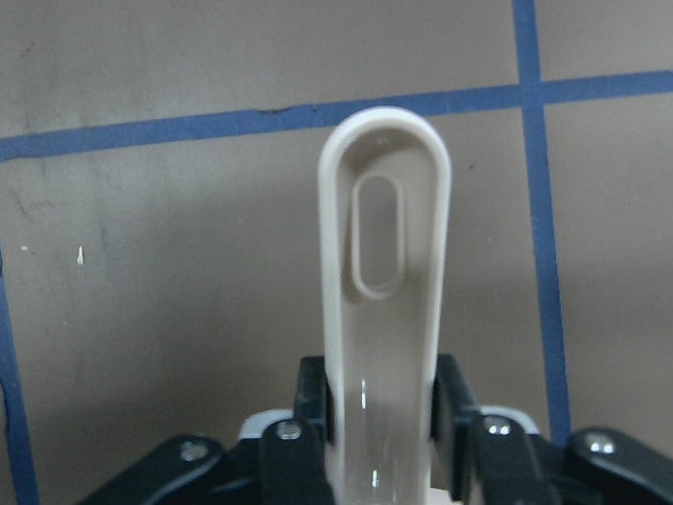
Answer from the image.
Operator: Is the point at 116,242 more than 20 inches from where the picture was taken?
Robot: nope
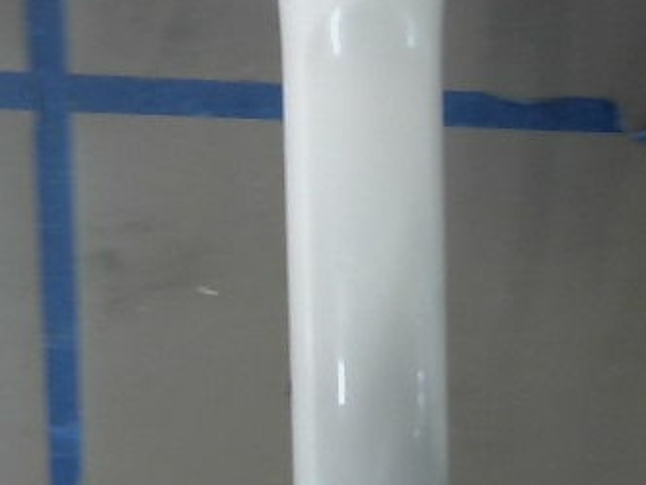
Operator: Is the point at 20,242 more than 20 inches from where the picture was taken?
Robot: nope
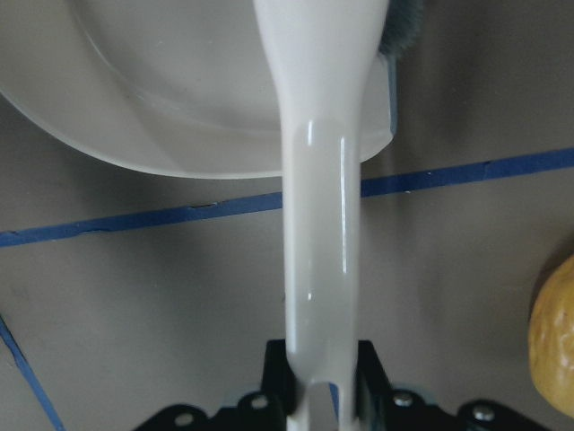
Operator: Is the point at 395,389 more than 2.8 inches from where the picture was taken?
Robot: yep
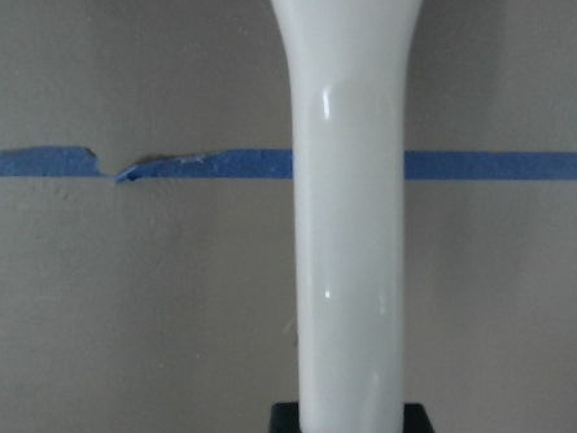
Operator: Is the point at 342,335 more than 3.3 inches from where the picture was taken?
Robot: yep
